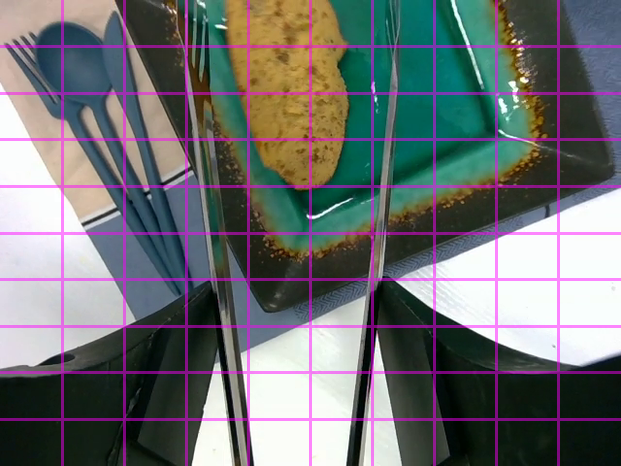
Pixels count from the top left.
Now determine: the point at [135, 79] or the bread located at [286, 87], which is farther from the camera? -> The point at [135, 79].
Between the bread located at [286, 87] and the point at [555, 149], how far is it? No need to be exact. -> About 14 centimetres.
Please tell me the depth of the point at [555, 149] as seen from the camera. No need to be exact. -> About 20 centimetres.
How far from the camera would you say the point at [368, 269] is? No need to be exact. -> About 22 centimetres.
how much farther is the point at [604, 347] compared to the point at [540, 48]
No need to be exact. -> About 5 centimetres.
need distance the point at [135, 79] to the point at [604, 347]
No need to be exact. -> About 33 centimetres.
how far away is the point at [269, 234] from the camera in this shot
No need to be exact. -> About 22 centimetres.
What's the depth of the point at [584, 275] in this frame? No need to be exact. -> About 23 centimetres.
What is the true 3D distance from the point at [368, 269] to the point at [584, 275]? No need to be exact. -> About 13 centimetres.
